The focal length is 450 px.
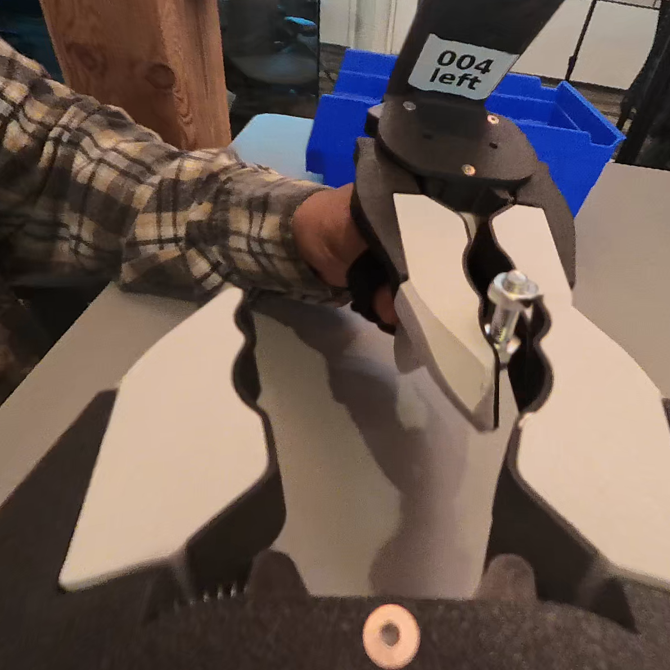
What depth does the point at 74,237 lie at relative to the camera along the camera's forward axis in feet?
1.168

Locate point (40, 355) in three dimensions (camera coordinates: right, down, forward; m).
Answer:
(-0.220, 0.015, 0.384)

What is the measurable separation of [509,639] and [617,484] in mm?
33

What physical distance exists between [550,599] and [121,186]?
0.360m

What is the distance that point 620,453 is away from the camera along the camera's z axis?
0.070 m

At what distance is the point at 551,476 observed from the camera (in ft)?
0.224

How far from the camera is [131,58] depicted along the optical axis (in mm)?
654

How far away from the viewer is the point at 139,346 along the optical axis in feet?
1.003

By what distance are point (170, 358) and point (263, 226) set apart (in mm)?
193

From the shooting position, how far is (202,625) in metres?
0.053

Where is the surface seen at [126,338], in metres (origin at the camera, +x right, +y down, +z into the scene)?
(-0.129, 0.002, 0.312)

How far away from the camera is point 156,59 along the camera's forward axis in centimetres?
64.9

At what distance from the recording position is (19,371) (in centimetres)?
36.0

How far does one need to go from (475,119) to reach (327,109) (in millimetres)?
239

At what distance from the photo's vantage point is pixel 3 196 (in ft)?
1.131

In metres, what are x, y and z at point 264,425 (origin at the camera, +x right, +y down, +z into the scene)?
(-0.011, 0.016, 0.083)
